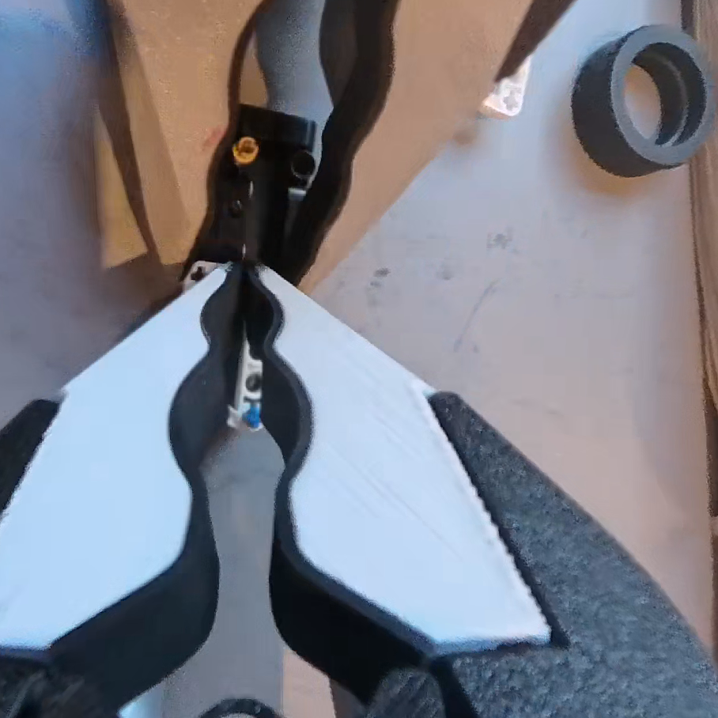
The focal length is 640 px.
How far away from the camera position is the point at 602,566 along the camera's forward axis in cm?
7.9

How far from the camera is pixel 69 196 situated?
14.3 centimetres

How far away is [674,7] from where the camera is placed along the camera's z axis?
226mm

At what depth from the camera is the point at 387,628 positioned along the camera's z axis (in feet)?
0.222

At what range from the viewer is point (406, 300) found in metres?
0.187

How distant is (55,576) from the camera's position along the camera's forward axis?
66mm

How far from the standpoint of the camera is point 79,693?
0.182 feet

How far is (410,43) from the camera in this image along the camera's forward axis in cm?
11.3

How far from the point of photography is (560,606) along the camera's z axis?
7.3 centimetres
